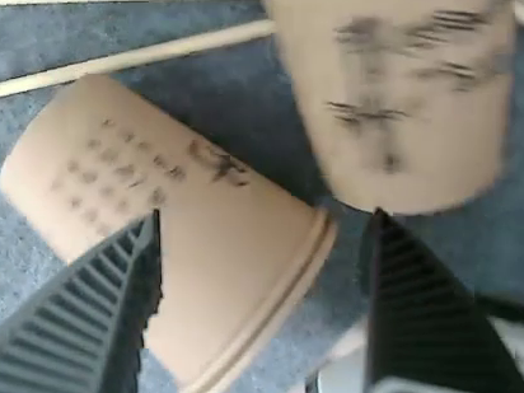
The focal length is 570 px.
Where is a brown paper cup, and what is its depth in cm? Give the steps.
Position in the image: (101, 159)
Opposite edges: (38, 117), (279, 326)
Span in the image = √((279 − 38)² + (326 − 117)²) = 319 px
Actual span ≈ 10.1 cm
Distance = focal length × actual span / span in the image = 570 × 10.1 / 319 = 18.0 cm
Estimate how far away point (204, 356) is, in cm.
15.4
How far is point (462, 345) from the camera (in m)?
0.087
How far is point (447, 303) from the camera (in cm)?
9.6
